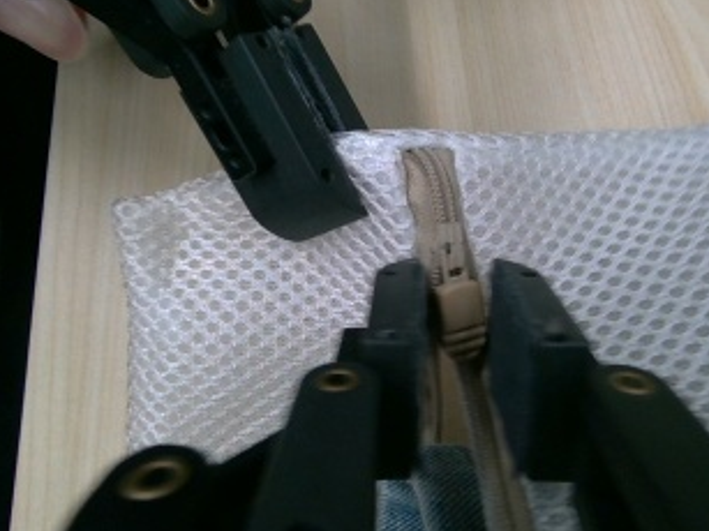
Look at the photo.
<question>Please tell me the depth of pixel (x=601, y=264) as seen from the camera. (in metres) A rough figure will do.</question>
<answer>approximately 0.11 metres</answer>
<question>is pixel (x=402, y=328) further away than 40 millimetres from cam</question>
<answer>yes</answer>
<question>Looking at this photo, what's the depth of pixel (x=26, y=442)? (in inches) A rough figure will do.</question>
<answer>approximately 6 inches</answer>
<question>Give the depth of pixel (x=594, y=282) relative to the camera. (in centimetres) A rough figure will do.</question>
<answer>approximately 11 centimetres</answer>
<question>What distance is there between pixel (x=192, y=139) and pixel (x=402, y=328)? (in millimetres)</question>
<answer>approximately 134 millimetres</answer>
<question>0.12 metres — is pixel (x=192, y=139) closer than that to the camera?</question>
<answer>no</answer>
